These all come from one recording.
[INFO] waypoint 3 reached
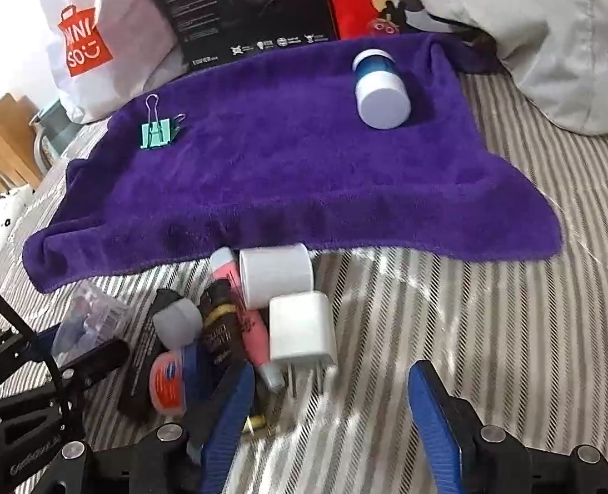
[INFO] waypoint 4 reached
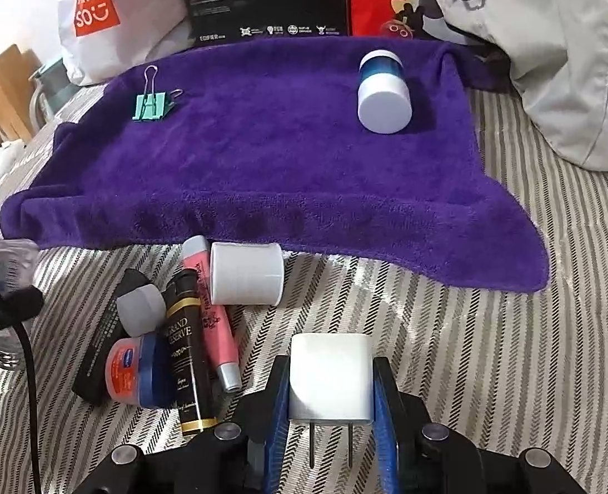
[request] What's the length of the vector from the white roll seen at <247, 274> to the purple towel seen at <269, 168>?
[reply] ~9.4 cm
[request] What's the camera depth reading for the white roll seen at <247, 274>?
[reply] I'd estimate 14.7 cm.
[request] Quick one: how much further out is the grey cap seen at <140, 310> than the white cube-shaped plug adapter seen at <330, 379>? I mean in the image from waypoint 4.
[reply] Roughly 5.6 cm farther from the camera.
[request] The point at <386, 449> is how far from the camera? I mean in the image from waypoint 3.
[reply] It's roughly 12.2 cm from the lens.
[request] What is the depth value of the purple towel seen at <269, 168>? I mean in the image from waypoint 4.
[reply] I'd say 21.7 cm.
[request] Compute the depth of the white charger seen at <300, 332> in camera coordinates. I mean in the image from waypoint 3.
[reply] It's about 14.0 cm away.
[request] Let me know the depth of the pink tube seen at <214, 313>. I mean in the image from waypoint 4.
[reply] Estimated at 15.5 cm.
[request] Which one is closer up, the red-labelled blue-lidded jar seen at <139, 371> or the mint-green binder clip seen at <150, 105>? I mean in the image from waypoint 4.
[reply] The nearer one is the red-labelled blue-lidded jar.
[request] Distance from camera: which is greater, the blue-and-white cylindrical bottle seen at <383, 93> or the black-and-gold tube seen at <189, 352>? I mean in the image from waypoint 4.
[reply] The blue-and-white cylindrical bottle is deeper.
